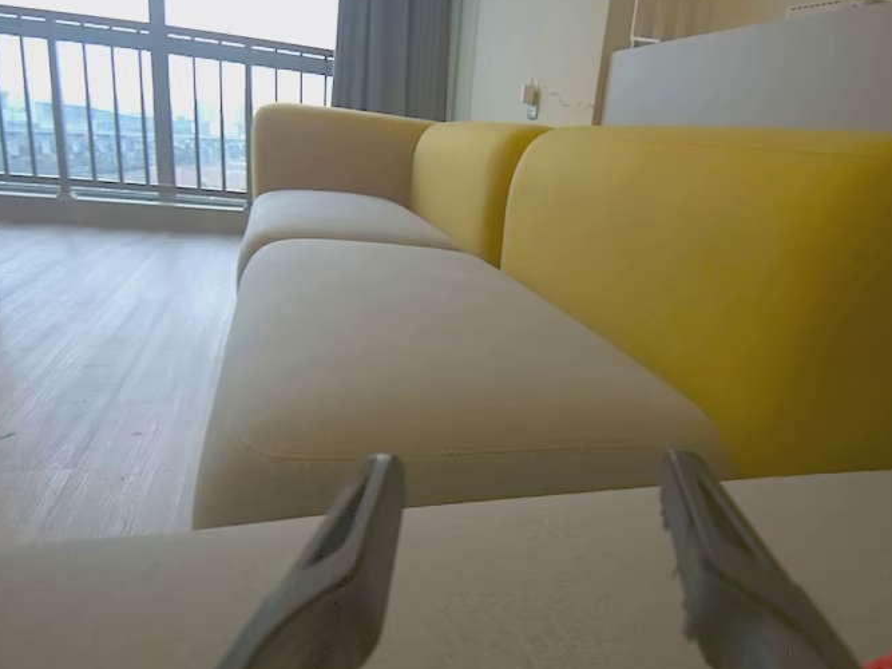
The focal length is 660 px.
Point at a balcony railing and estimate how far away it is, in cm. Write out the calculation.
Pixel: (95, 105)
Endpoints: (93, 191), (114, 19)
Size in pixels = sqrt((114 - 93)^2 + (191 - 19)^2) = 173 px
Real size ≈ 85.1 cm
Distance = focal length * real size / size in pixels = 660 * 85.1 / 173 = 324.7 cm
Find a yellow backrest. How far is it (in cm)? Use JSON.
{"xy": [797, 262], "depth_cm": 71.9}
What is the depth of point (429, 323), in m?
0.916
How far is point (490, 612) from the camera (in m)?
0.338
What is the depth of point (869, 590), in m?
0.390
